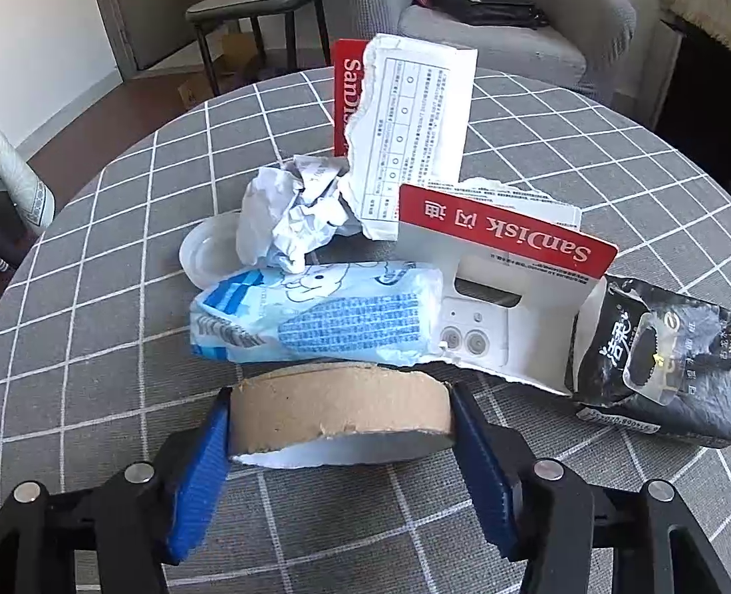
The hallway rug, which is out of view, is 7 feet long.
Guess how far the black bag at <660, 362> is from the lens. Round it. 11 cm.
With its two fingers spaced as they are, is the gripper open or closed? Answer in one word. Open
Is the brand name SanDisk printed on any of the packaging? Yes, SanDisk is printed on the red part of the packaging.
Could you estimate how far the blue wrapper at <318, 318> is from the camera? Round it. 10 cm.
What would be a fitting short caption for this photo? Discarded packaging on a round table
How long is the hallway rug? The hallway rug is 7 feet long.
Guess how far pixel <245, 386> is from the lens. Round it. 10 cm.
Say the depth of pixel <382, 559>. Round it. 10 cm.
